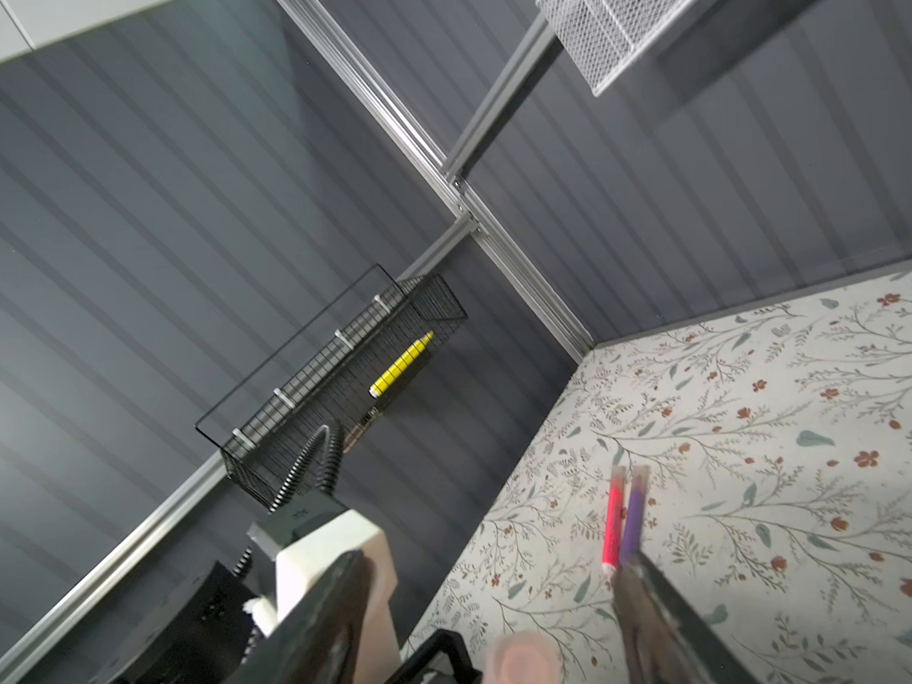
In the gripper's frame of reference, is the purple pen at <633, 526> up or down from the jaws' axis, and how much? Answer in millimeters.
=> down by 275
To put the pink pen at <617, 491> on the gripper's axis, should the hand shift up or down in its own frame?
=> down
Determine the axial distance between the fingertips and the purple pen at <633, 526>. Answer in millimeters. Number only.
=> 244
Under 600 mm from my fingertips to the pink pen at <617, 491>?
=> Yes.
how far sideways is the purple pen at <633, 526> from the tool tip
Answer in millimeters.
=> right by 159
